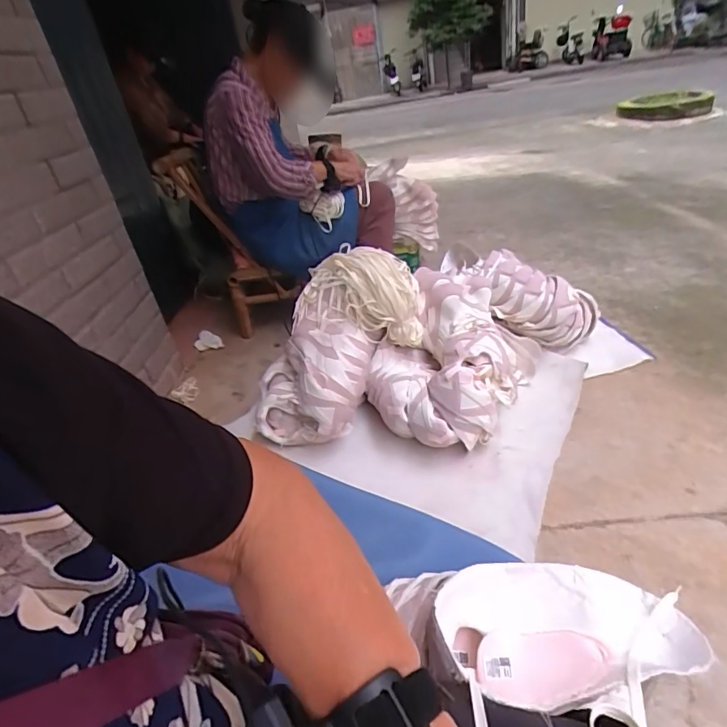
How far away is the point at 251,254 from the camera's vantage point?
144.5cm

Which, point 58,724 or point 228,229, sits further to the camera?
point 228,229

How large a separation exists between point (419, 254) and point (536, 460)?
0.891 metres

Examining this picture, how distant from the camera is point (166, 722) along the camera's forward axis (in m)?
0.206

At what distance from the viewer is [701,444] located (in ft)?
3.339

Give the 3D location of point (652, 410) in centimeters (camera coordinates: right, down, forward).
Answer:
(67.9, 11.1, 113.7)

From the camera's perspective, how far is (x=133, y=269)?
1210 millimetres

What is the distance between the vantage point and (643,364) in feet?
4.182

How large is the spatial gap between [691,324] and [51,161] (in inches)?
65.68

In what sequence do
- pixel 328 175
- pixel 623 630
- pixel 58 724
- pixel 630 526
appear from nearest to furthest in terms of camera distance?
pixel 58 724 < pixel 623 630 < pixel 630 526 < pixel 328 175

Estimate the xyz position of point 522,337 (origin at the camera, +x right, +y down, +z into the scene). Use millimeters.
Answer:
(425, -70, 1291)

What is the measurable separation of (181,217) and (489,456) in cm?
135.4

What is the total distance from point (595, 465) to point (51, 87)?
137.0 cm

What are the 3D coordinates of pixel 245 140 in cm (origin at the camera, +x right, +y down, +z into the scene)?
(-29.8, -56.2, 122.2)

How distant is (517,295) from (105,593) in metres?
1.207

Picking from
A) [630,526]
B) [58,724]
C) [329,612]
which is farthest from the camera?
[630,526]

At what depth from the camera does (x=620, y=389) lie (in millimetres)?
1223

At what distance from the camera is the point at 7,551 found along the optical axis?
0.171 m

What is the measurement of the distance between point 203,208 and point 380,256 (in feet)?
1.921

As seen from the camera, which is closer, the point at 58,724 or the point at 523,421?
the point at 58,724

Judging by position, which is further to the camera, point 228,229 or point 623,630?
point 228,229

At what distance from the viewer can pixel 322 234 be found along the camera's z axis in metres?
1.415

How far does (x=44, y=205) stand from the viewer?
0.942m
